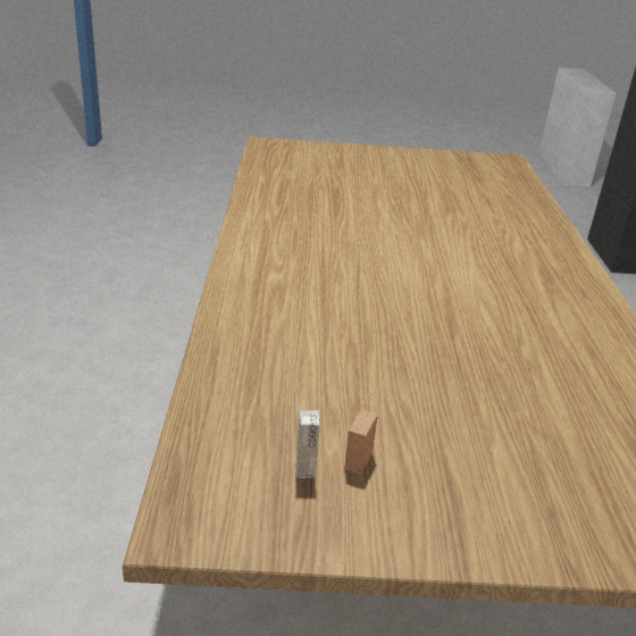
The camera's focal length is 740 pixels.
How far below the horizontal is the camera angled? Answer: about 31 degrees
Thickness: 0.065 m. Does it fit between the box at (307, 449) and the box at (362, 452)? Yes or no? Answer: no
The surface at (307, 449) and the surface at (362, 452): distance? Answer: about 0.075 m
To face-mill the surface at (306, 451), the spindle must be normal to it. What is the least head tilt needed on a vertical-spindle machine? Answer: about 90 degrees
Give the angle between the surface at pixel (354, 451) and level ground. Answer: about 90 degrees
